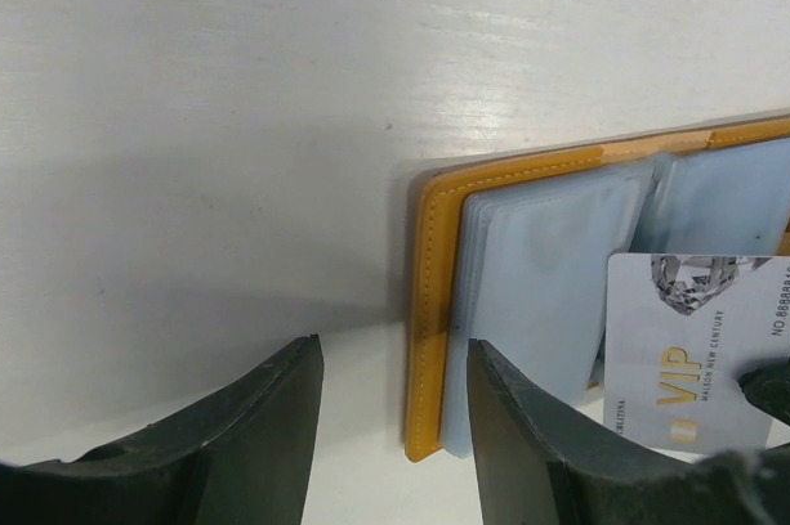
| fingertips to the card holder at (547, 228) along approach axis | 2.4 cm |
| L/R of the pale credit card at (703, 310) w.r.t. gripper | right |
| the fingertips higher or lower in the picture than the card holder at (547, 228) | lower |
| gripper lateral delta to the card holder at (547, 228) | right: 4.0 cm |
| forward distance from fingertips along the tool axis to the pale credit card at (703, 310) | 2.1 cm |
